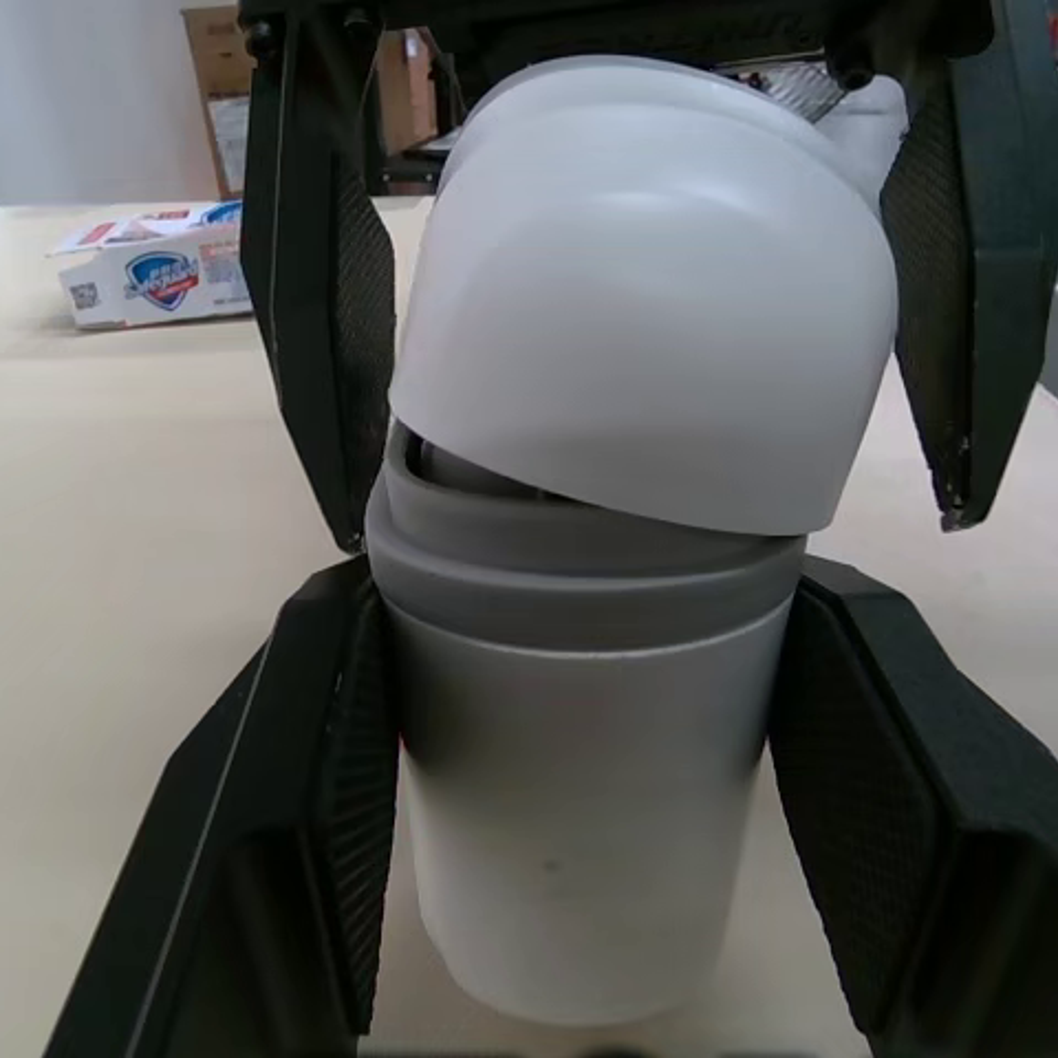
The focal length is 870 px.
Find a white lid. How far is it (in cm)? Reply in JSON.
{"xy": [653, 320], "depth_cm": 6.6}
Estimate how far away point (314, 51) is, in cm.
11.1
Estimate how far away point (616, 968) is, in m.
0.092
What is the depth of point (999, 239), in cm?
9.0
